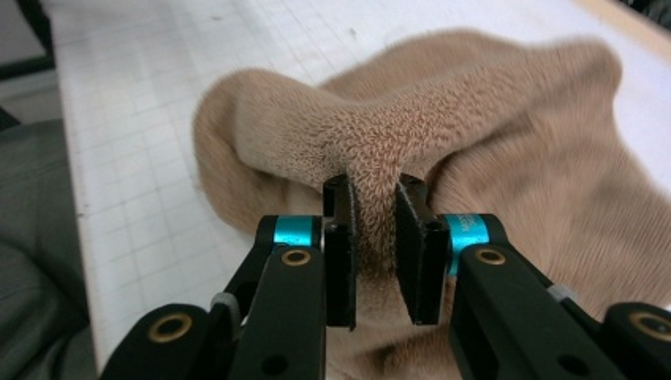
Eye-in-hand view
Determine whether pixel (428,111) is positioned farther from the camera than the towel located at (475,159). No.
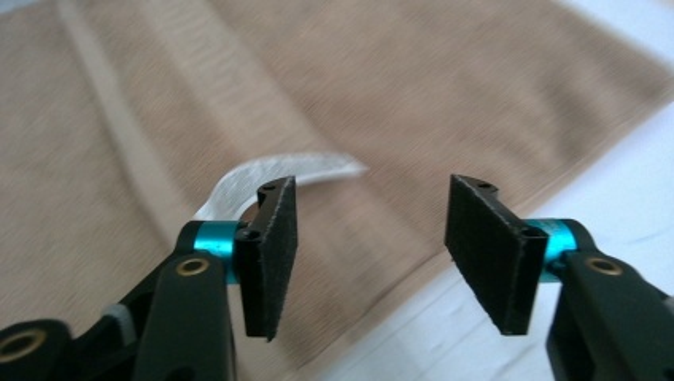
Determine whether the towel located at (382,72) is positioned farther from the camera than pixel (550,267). Yes.
